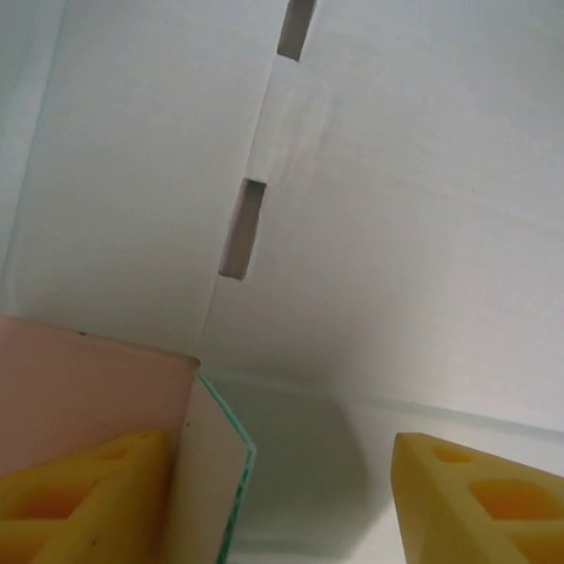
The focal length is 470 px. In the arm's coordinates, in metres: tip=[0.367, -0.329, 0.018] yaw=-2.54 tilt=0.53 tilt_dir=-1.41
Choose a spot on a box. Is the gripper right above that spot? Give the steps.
Box: at (430, 235)
Where the gripper would land: (274, 443)
Error right in the image ≈ 0.036 m
Error up in the image ≈ 0.046 m
Image right, in the arm's axes = (cos(yaw), sin(yaw)) = (cos(-2.54), sin(-2.54)) = (-0.824, -0.566)
Image up, in the arm's axes = (-sin(yaw), cos(yaw)) = (0.566, -0.824)
Move = error right × image right + error up × image up = 0.036 × (-0.824, -0.566) + 0.046 × (0.566, -0.824) = (-0.004, -0.058) m
Goal = tip + move = (0.367, -0.329) + (-0.004, -0.058) = (0.363, -0.387) m
Distance to move = √((-0.004)² + (-0.058)²) = 0.058 m
Lined up (within 0.02 m)? 0.058 ≥ 0.02, so no
